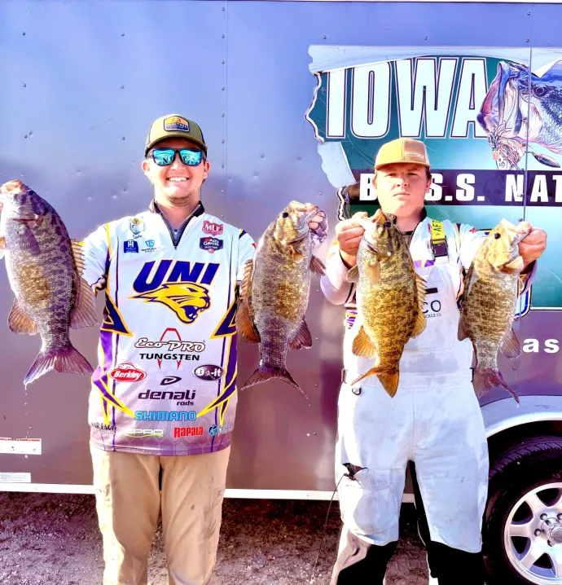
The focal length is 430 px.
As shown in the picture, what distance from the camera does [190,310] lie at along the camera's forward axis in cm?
228

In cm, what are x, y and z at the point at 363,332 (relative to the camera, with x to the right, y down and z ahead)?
(42, 20, 217)

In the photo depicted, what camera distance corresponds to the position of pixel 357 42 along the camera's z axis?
108 inches

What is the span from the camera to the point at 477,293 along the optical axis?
2043 mm

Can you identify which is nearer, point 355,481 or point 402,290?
point 402,290

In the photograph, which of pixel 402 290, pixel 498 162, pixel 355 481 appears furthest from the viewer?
pixel 498 162

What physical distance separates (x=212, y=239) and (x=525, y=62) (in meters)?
2.29

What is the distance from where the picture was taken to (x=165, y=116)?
8.52ft

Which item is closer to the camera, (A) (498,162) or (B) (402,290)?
(B) (402,290)

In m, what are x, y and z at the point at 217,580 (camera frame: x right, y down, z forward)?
(-0.44, 2.01, 3.01)

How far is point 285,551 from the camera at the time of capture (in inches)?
130

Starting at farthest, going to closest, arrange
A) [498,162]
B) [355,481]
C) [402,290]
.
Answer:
[498,162]
[355,481]
[402,290]

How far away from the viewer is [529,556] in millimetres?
2902

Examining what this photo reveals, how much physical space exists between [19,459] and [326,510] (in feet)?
7.96

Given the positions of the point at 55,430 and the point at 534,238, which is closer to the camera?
the point at 534,238

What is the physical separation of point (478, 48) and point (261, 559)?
3.84 meters

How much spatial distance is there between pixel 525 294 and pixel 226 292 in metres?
1.96

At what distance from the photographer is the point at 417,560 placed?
10.6 ft

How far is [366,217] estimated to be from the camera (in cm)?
203

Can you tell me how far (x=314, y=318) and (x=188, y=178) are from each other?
122cm

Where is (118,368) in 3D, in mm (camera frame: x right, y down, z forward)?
(-854, 400, 2268)

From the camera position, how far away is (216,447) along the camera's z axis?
234 centimetres

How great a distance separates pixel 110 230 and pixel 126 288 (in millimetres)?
350
